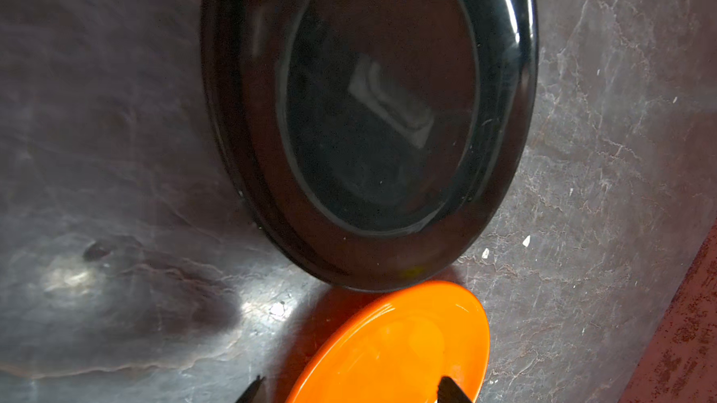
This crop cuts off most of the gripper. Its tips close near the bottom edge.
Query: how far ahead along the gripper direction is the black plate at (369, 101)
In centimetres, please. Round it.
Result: 6 centimetres
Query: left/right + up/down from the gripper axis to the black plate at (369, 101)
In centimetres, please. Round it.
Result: 1 centimetre right and 9 centimetres up
